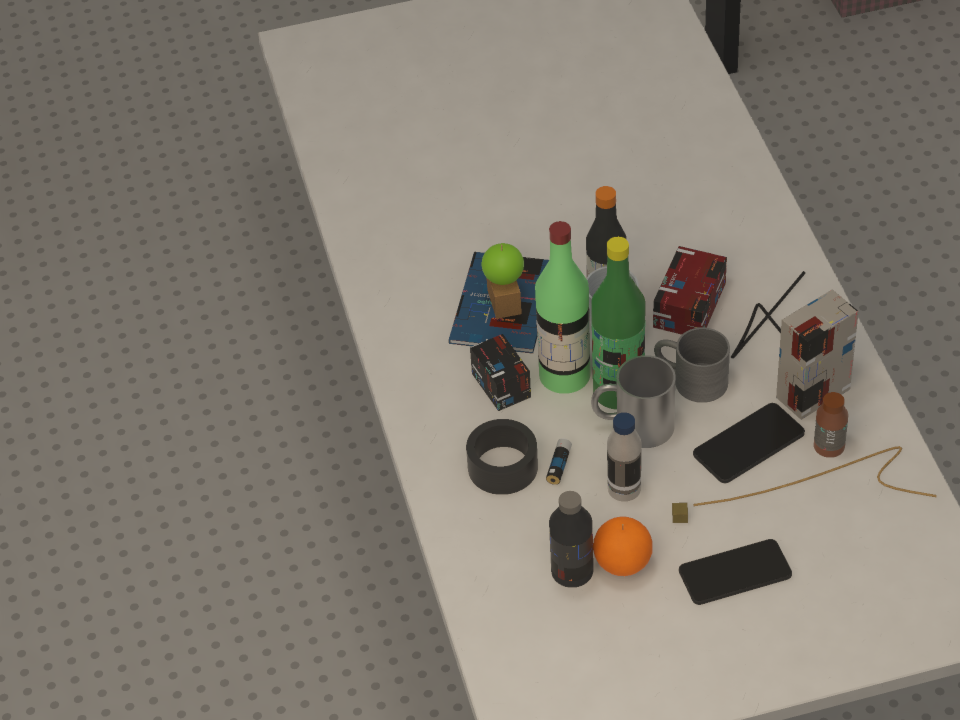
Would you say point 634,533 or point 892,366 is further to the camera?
point 892,366

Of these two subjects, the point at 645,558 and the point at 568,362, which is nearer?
the point at 645,558

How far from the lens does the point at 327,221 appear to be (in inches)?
140.67

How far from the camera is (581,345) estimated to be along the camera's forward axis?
10.632 ft

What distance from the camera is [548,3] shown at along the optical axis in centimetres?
391.2

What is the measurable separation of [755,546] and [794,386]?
0.860 ft

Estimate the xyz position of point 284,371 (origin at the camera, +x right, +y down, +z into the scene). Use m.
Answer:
(-0.362, 0.021, 4.176)

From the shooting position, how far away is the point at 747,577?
3.053m

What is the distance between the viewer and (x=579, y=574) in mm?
3047

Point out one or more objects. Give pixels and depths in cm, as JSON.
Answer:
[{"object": "box", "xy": [816, 353], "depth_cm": 315.7}, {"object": "battery", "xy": [558, 461], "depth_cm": 319.0}]

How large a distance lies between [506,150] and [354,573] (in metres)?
0.775

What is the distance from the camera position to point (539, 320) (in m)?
3.217

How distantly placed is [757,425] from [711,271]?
0.891 feet

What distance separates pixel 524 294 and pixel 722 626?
67.0 centimetres

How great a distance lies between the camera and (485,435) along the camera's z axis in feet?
10.529

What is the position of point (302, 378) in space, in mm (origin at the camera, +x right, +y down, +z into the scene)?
(-328, 34, 4162)

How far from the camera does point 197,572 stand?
12.700ft
